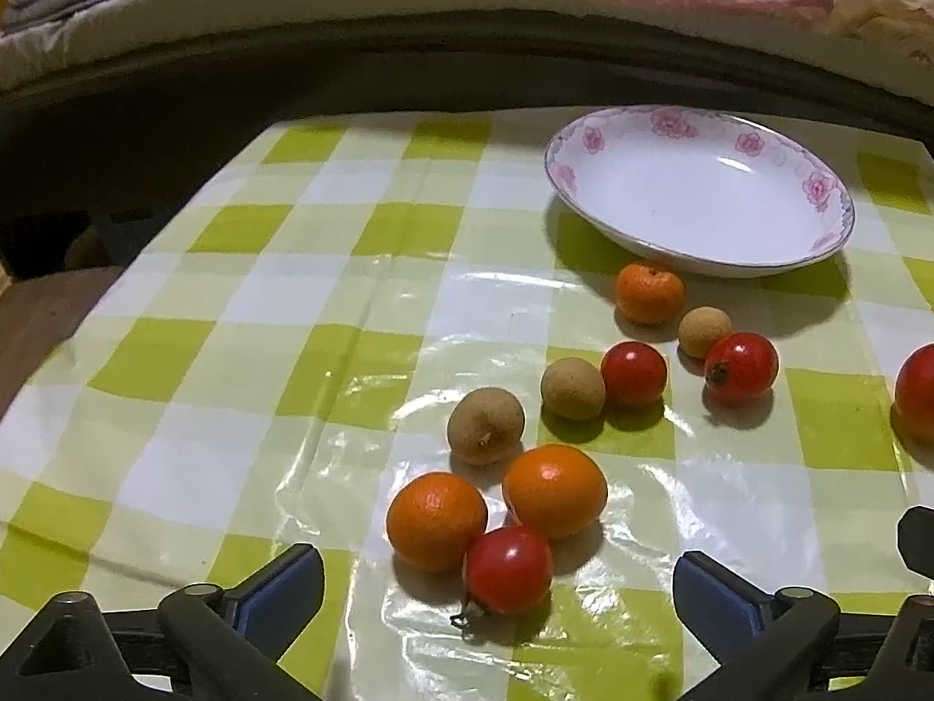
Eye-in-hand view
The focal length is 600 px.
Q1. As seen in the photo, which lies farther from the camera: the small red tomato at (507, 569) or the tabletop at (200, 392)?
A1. The tabletop.

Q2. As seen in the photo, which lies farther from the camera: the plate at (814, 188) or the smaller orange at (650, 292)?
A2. The plate.

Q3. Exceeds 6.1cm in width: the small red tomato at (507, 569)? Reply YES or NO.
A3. NO.

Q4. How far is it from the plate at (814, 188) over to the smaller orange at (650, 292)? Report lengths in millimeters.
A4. 162mm.

